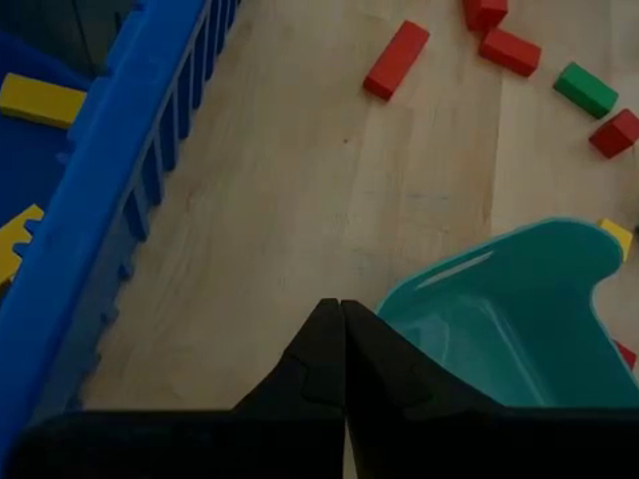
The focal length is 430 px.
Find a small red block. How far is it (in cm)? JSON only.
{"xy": [621, 132], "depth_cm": 41.3}
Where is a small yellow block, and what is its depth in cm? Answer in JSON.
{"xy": [40, 101], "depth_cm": 32.4}
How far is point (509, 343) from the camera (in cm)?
34.4
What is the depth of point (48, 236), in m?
0.12
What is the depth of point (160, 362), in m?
0.30
